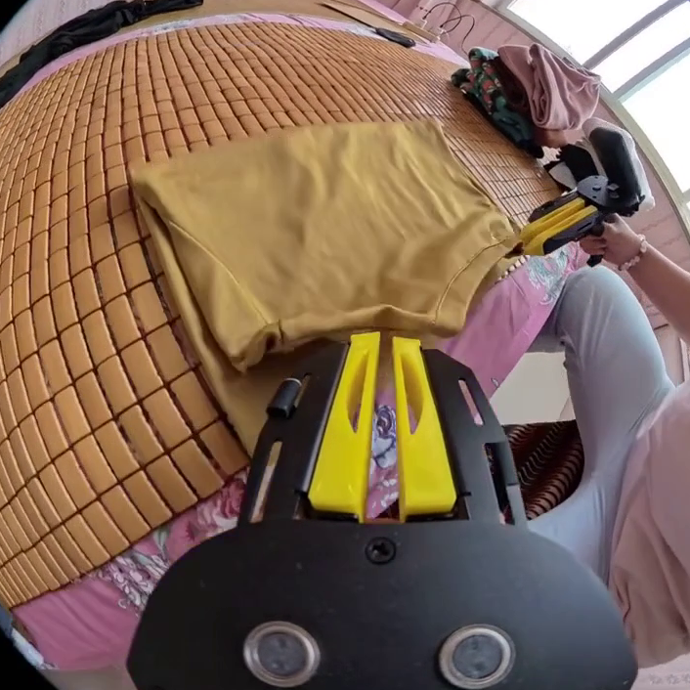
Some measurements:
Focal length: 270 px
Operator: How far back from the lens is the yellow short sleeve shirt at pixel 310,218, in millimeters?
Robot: 293 mm
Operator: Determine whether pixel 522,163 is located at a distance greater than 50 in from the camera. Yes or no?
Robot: no
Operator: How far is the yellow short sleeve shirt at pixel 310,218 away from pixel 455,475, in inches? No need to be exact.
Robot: 12 in
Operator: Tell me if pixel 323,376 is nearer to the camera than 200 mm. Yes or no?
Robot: yes
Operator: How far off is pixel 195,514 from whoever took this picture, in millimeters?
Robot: 186 mm
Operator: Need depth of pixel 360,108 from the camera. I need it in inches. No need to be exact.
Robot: 16 in
